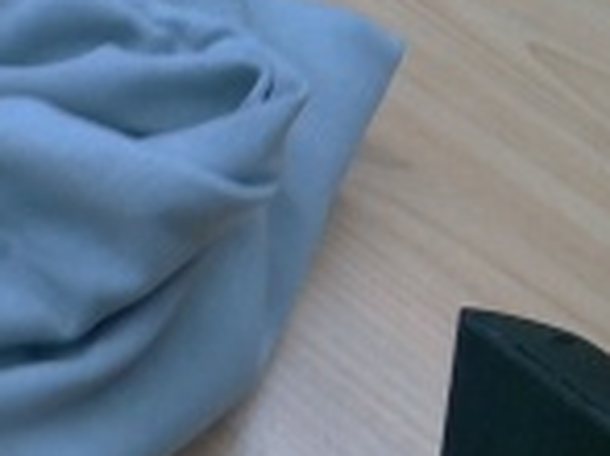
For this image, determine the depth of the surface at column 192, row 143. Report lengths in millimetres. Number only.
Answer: 136
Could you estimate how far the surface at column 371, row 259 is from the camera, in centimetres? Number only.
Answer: 20.3
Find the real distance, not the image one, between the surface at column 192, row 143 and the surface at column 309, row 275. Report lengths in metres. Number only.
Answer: 0.065
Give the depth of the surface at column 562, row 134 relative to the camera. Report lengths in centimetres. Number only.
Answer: 24.5
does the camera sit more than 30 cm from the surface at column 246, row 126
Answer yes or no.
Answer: no
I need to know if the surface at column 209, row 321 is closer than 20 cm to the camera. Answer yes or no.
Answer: yes
